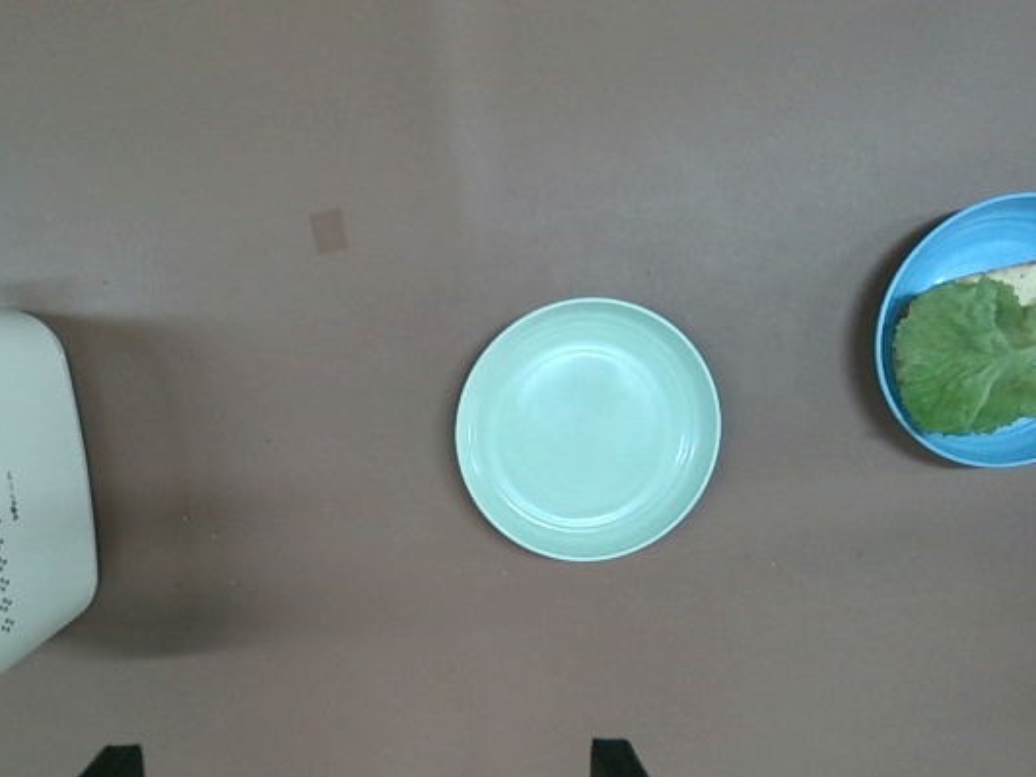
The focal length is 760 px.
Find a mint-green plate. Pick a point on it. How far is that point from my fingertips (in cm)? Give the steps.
Where the fingertips would meet: pixel (373, 759), depth ~ 16.4 cm
Mint-green plate: pixel (589, 412), depth ~ 57.8 cm
Ahead = object depth - fingertip depth = 57.8 - 16.4 = 41.4 cm
Right of the fingertips ~ 14.0 cm
Down from the fingertips ~ -11.0 cm
Distance = sqrt(ahead**2 + right**2 + down**2) = sqrt(41.4**2 + 14.0**2 + (-11.0)**2) = 45.1 cm
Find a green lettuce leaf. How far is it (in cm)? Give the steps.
Position in the image: (965, 340)
Edges: (965, 284), (965, 434)
Size in pixels = 434 - 284 = 150 px
True size ~ 10.9 cm
Depth = focal length * true size / size in pixels = 760 * 10.9 / 150 = 55.2 cm
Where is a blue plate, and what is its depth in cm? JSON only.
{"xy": [986, 237], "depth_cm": 55.5}
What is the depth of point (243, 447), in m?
0.59
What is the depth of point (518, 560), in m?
0.61
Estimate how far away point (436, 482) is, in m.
0.60
